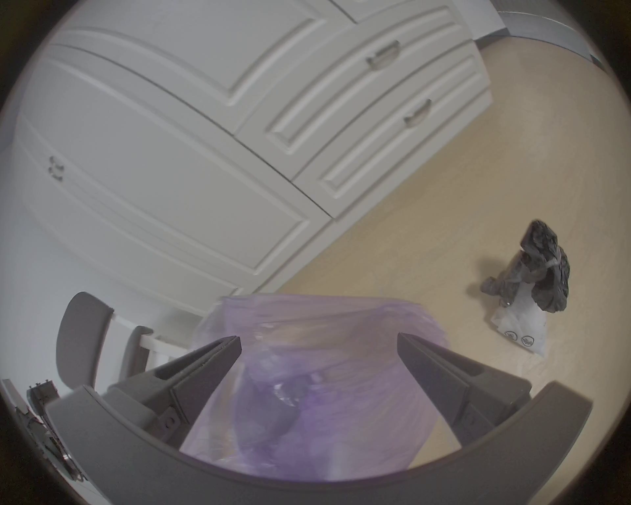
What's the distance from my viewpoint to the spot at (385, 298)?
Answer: Estimated at 0.381 metres.
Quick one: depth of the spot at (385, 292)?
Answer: 0.388 metres from the camera.
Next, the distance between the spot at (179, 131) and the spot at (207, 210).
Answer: They're about 0.221 metres apart.
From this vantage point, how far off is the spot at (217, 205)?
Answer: 0.425 metres, roughly.
